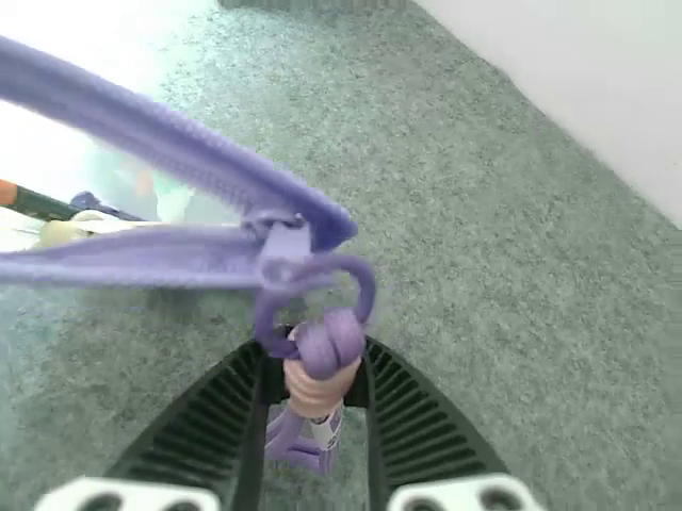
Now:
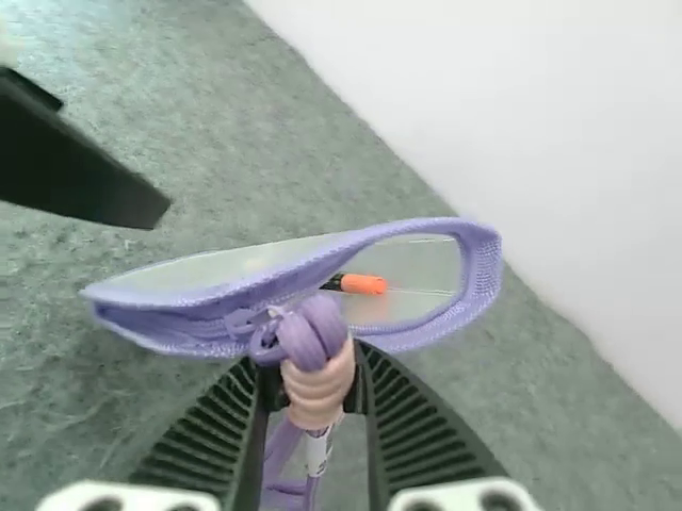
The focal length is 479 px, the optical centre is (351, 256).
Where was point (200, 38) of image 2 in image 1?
[393, 71]
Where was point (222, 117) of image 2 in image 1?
[419, 163]
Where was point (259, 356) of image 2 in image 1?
moved
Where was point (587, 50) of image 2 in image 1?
out of view
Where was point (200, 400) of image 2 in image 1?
on the gripper
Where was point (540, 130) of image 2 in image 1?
out of view
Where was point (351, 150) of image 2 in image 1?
[575, 190]
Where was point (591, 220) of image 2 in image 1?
out of view
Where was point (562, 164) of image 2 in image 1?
out of view
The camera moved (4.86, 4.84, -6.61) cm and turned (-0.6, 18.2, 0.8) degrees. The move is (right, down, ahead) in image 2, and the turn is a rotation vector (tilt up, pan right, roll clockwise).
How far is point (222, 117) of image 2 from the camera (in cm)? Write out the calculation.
Same point in image 1: (419, 163)
Lens distortion: small
Without the rotation = (419, 163) rotated by (0.6, -18.2, -0.8) degrees = (264, 157)
Disparity in x = 264 − 222 = 42 px
Pixels from centre = 264 − 351 = -87 px
Depth = (focal length × move right − pixels from centre × move ahead) / disparity = (479 × 4.86 − (-87) × (-6.61)) / 42 = (2327.94 − 575.07) / 42 = 1752.87 / 42 = 41.7 cm
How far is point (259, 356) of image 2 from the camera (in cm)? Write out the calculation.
Same point in image 1: it moved, so can't triangulate
Depth by eye ≈ 11.0 cm
